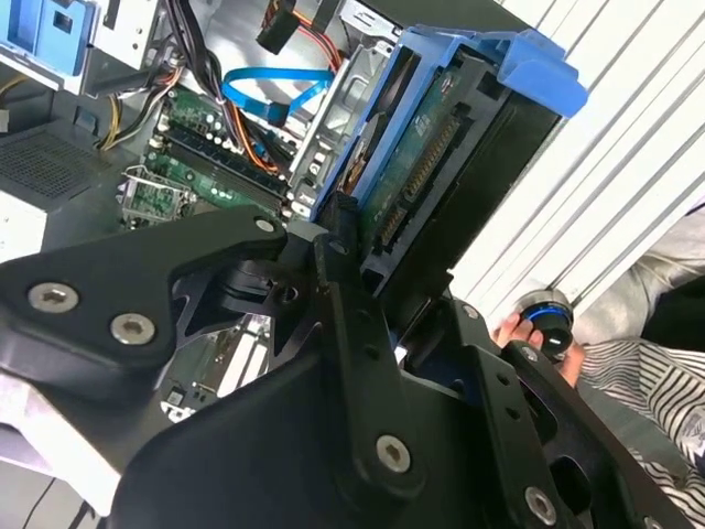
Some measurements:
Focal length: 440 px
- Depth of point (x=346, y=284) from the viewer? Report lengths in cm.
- 9.8 centimeters.
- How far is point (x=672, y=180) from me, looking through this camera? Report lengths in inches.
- Close to 17.7 inches.
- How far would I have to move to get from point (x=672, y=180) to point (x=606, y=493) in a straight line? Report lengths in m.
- Straight line: 0.481 meters.
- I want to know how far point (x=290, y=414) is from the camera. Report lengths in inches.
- Roughly 2.8 inches from the viewpoint.
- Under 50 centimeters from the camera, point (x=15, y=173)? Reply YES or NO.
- YES
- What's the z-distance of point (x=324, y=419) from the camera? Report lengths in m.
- Close to 0.073 meters.
